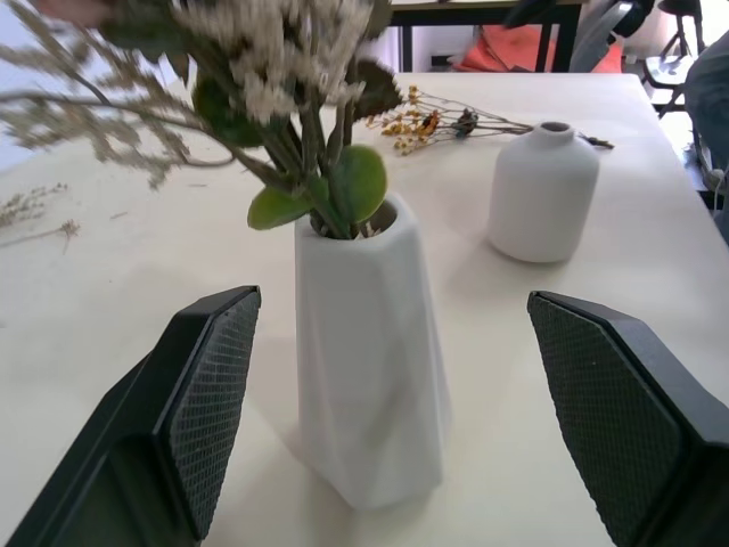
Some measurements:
**Question:** Point <660, 466> closer than 86mm to the lens? Answer yes or no.
**Answer:** yes

**Question:** Is point <318, 80> out past 73mm from the camera? Answer yes or no.
**Answer:** yes

**Question:** Tell me the distance from the camera to point <252, 62>. (Unit: mm) Reply in plain English.
**Answer:** The distance between the lens and point <252, 62> is 89mm.

